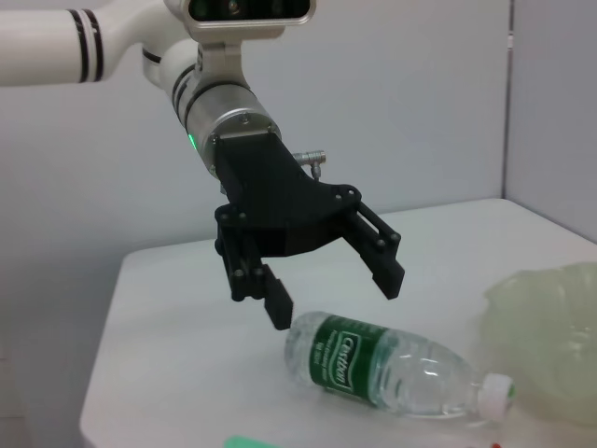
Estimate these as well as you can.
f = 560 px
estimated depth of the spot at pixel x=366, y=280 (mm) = 678
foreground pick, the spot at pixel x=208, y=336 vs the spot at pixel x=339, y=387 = spot at pixel x=339, y=387
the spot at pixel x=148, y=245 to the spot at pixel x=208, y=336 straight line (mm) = 311
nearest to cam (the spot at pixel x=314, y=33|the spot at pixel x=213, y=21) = spot at pixel x=213, y=21
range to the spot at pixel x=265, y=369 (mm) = 518
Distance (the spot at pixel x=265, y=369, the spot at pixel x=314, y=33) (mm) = 489
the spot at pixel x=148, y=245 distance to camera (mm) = 851
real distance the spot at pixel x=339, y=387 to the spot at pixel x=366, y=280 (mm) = 242
